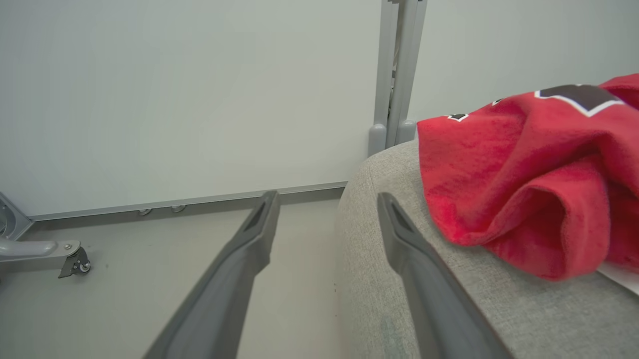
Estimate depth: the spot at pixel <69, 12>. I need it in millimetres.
Somewhere near 384 mm.
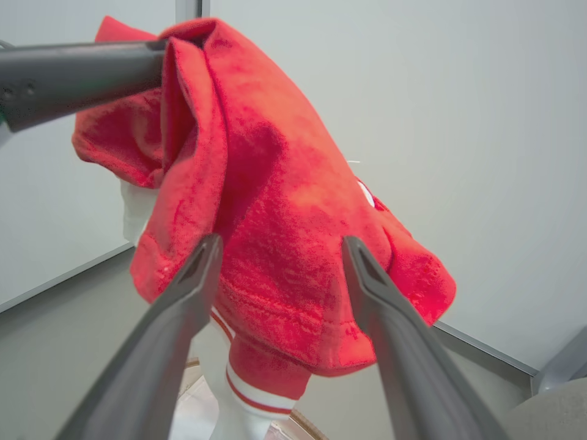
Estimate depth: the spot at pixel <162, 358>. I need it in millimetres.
Somewhere near 64 mm.
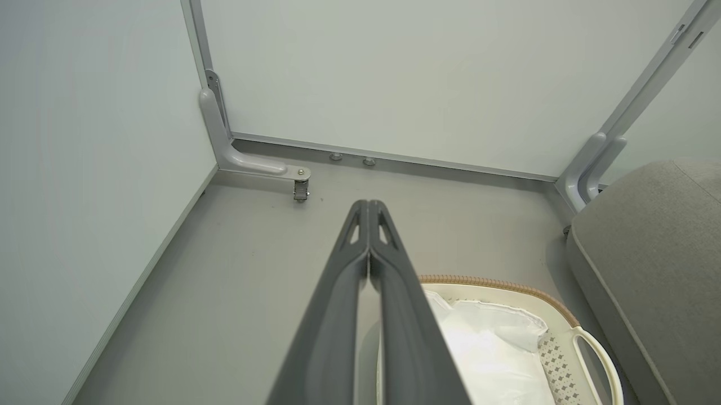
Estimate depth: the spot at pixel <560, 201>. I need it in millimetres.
Somewhere near 883 mm.
